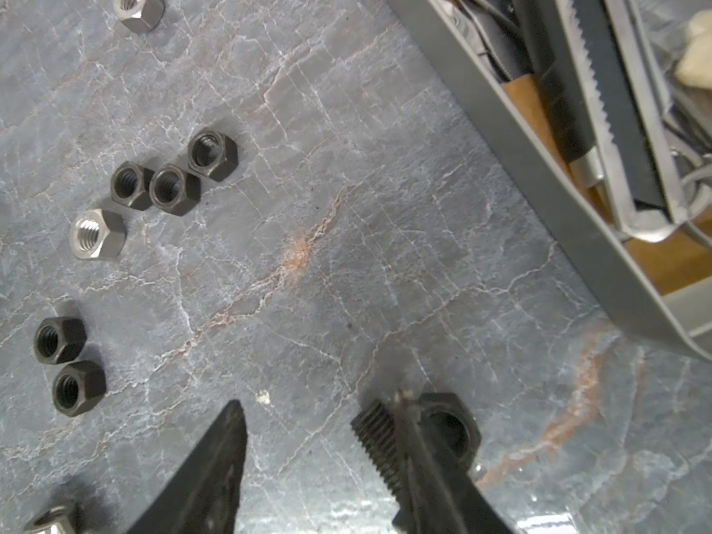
Would the black hex nut at pixel (x=60, y=337) need to be nudged right or left to be horizontally centred in the image?
right
Should the silver nut at pixel (x=99, y=230) go left or right if it is to be horizontally centred in this photo?
right
To bring the black hex nut at pixel (x=60, y=337) over to the silver nut at pixel (x=99, y=230), does the robot need to move it down or up in the image?
up
Would moving the gripper ahead by 0.2 m leave its fingertips short of the silver nut at pixel (x=99, y=230)?
no
With a forward move of 0.03 m, do the fingertips end up beyond where they'd be level with the black hex nut at pixel (x=60, y=337)?
no
